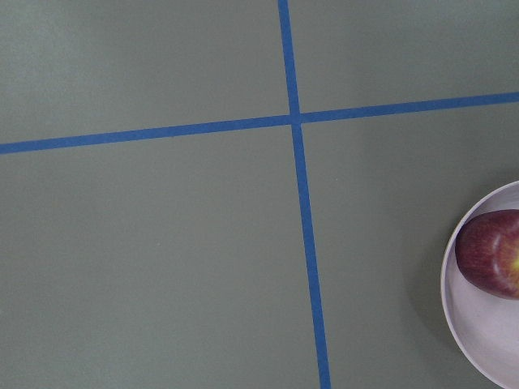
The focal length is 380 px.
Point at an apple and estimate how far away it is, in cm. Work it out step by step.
Location: (487, 241)
Endpoints: (486, 213), (486, 291)
Apparent size = 291 − 213 = 78 px
Actual size ≈ 6.6 cm
Depth = focal length × actual size ÷ apparent size = 380 × 6.6 ÷ 78 = 32.2 cm
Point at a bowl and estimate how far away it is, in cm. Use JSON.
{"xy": [482, 319], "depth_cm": 35.6}
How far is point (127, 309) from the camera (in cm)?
36.1
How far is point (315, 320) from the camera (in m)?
0.361
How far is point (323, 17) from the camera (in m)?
0.378
